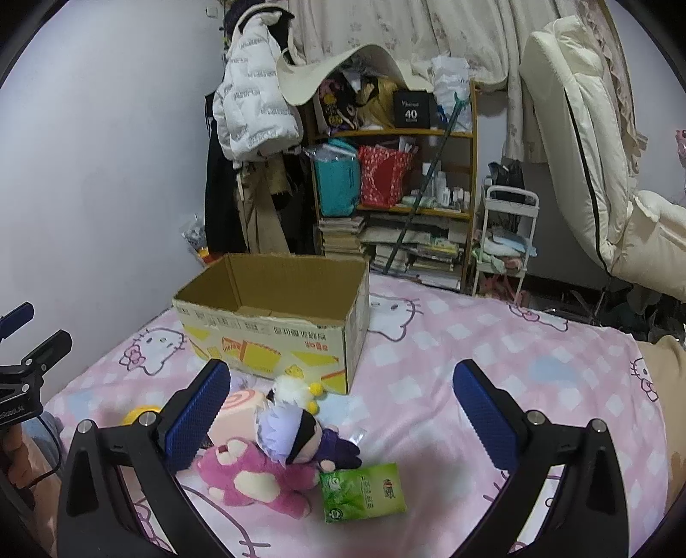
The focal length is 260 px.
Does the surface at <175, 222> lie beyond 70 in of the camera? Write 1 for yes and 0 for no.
0

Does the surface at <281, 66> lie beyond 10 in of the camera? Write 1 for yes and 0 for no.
1

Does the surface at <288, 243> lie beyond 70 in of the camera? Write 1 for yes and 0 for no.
0

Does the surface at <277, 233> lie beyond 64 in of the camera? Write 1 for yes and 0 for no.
0

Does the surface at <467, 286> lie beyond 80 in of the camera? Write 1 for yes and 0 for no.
0

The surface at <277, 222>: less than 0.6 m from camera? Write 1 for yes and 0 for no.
0

